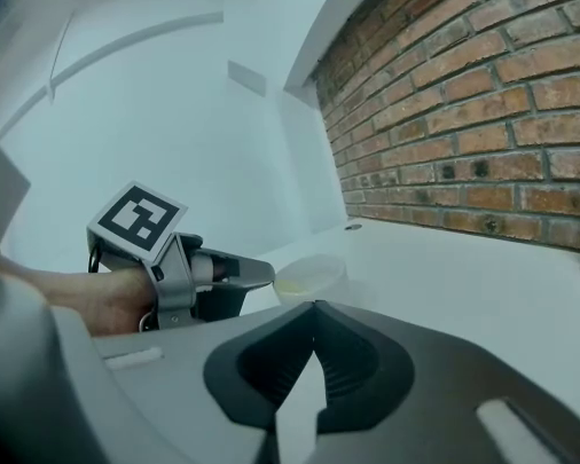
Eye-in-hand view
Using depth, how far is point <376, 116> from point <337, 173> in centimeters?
34.3 cm

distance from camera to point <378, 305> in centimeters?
23.0 cm

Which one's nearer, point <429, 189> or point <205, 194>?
Point <429, 189>

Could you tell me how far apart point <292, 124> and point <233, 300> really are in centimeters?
76.2 cm

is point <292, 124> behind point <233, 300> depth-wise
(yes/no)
Yes

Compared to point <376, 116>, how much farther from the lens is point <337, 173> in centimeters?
33.0 cm

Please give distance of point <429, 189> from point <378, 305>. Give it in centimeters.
33.3 cm

